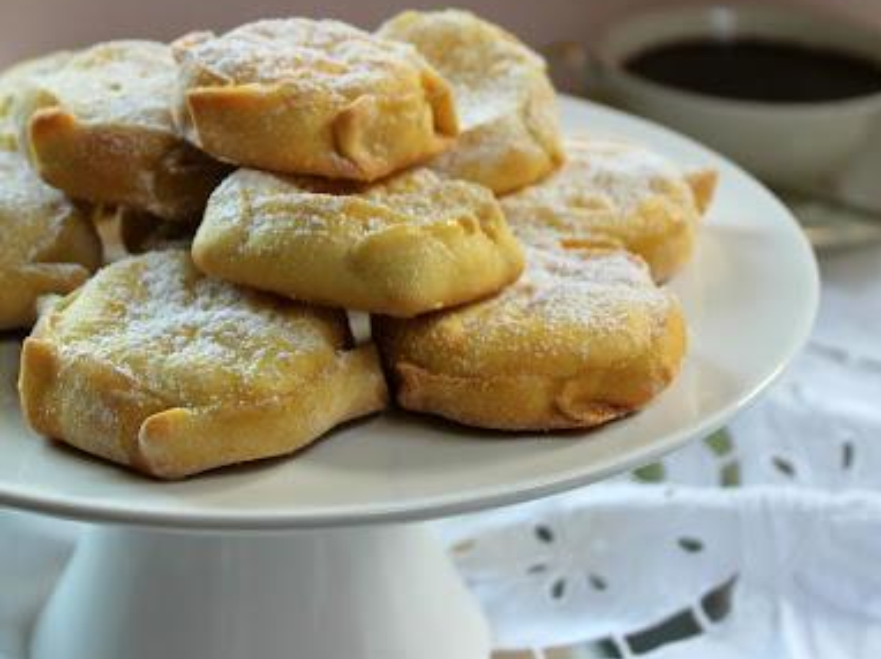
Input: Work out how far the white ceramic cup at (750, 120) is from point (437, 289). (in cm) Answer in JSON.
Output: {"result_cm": 27}
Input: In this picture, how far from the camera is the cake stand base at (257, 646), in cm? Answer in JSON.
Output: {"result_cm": 65}
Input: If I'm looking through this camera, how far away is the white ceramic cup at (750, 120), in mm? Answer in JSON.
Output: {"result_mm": 849}
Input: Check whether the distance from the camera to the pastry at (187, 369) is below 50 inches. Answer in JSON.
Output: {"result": true}
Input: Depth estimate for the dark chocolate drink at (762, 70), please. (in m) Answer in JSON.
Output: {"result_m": 0.89}
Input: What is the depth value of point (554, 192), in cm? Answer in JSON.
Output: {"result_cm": 66}
